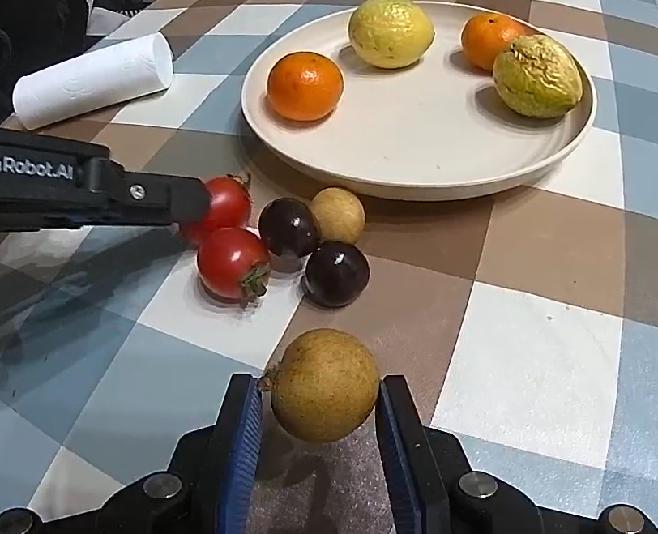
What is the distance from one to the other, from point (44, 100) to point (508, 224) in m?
0.326

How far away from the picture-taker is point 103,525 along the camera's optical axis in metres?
0.066

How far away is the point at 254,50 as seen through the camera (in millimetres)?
356

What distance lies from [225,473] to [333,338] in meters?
0.053

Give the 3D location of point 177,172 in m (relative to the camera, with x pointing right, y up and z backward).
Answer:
(-0.087, 0.055, -0.273)

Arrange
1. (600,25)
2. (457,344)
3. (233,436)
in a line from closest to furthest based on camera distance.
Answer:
(233,436) → (457,344) → (600,25)

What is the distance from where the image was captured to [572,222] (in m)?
0.213

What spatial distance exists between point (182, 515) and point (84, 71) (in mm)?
335

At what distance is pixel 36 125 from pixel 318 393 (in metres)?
0.337

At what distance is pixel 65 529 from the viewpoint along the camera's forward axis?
7.0cm

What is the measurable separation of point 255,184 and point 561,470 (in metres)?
0.196

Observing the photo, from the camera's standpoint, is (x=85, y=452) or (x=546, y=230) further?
(x=546, y=230)

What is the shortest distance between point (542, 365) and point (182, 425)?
0.454ft

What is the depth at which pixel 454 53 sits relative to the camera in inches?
12.14

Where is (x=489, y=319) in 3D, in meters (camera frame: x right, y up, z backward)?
(0.064, -0.021, -0.189)

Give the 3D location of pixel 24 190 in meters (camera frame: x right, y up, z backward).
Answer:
(-0.080, 0.021, -0.112)

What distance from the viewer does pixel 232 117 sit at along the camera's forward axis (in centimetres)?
29.9

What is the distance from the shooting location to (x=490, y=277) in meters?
0.201

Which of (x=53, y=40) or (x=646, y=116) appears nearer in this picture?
(x=646, y=116)

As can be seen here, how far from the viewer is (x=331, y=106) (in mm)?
259

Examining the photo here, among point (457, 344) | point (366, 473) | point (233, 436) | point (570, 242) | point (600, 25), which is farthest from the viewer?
point (600, 25)

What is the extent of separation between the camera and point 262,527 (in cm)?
15.0
